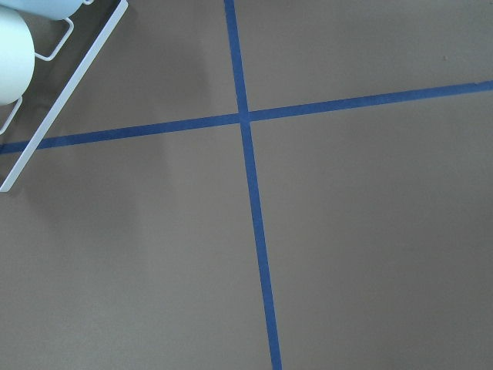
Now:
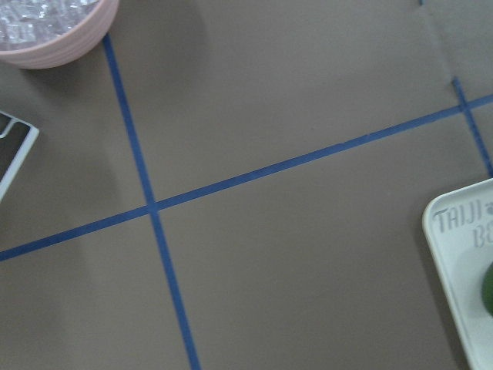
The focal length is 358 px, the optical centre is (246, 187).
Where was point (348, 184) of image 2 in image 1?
[472, 133]
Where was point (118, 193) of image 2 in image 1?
[210, 93]
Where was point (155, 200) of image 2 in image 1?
[249, 109]
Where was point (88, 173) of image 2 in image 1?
[181, 63]
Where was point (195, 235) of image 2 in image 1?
[286, 156]
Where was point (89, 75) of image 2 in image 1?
out of view
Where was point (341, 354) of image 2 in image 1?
[417, 313]
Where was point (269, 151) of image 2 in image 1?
[390, 76]
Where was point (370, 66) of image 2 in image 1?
out of view
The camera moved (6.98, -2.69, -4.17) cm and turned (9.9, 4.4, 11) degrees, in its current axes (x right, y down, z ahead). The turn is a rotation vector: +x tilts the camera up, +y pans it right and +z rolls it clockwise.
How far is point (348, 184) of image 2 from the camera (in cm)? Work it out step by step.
Same point in image 1: (472, 133)
Lens distortion: small
With the camera's turn undone = (472, 133) rotated by (-9.9, -4.4, -11) degrees = (424, 159)
Parallax in x = 424 - 348 = 76 px
Pixels from centre = 424 - 246 = 178 px
Depth = (focal length · move right - pixels from centre · move ahead) / parallax = (358 · 6.98 - 178 · (-4.17)) / 76 = (2498.84 - (-742.26)) / 76 = 3241.1 / 76 = 42.6 cm
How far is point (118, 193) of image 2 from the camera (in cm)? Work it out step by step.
Same point in image 1: (210, 93)
Lens distortion: small
With the camera's turn undone = (210, 93) rotated by (-9.9, -4.4, -11) degrees = (172, 167)
Parallax in x = 172 - 118 = 54 px
Pixels from centre = 172 - 246 = -74 px
Depth = (focal length · move right - pixels from centre · move ahead) / parallax = (358 · 6.98 - (-74) · (-4.17)) / 54 = (2498.84 - 308.58) / 54 = 2190.26 / 54 = 40.6 cm
